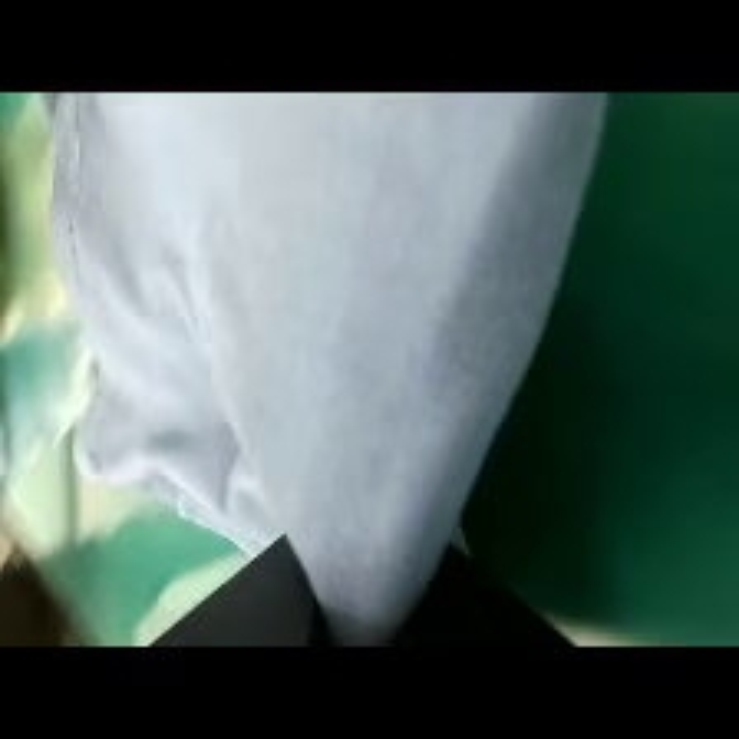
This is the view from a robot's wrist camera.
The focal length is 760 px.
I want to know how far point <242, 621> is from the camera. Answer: approximately 11.0 centimetres
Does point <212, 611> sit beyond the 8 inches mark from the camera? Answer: no
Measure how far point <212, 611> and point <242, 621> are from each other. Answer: approximately 0.6 centimetres
